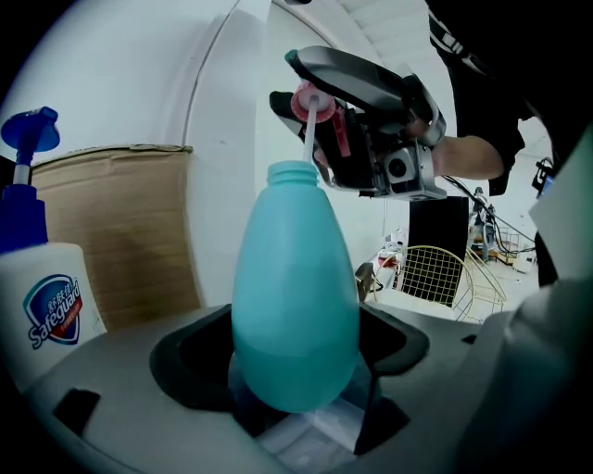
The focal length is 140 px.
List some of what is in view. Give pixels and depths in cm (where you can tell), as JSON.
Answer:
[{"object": "white Safeguard pump bottle", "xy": [41, 295]}, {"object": "teal spray bottle", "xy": [296, 295], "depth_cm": 5.0}, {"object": "cardboard box", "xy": [120, 232]}]

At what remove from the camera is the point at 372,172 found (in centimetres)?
12.7

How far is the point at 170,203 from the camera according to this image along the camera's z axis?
4.55 inches

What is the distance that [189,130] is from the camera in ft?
0.393

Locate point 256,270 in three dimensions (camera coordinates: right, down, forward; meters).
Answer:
(-0.017, 0.015, 0.056)

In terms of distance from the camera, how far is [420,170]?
92 mm

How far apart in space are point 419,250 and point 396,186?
37.90 inches

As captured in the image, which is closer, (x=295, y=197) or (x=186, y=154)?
(x=295, y=197)

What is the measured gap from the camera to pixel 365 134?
11.0 centimetres

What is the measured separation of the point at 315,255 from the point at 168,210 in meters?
0.159

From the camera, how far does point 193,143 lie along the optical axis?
0.414ft

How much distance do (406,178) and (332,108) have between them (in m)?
0.087

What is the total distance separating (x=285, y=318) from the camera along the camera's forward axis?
4.9 cm

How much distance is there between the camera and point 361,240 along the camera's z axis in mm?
1047

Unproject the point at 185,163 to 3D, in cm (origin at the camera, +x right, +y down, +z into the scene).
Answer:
(-12.7, -8.3, 12.3)

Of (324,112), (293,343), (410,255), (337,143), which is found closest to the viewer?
(293,343)

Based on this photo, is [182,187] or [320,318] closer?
[320,318]

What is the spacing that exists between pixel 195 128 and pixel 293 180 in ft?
0.566
